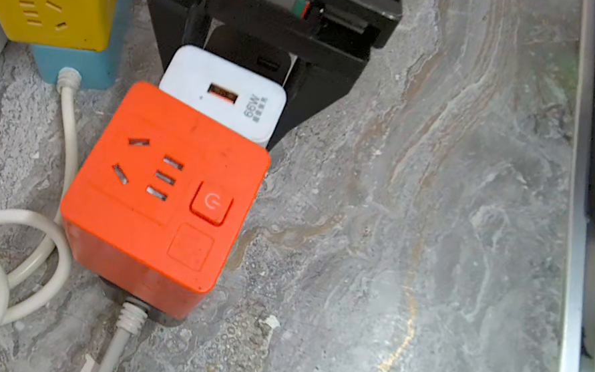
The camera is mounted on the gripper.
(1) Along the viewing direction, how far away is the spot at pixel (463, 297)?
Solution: The depth is 26.6 centimetres.
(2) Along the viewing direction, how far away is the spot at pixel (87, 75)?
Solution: The depth is 25.6 centimetres.
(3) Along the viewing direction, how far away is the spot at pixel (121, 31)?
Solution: The depth is 27.1 centimetres.
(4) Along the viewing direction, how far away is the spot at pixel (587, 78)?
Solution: The depth is 35.2 centimetres.
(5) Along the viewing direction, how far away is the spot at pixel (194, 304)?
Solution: The depth is 17.0 centimetres.
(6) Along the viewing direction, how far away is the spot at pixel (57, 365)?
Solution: The depth is 19.7 centimetres.
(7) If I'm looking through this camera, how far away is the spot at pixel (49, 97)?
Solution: About 25.6 centimetres.
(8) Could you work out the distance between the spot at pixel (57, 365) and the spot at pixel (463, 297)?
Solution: Straight line: 21.7 centimetres.
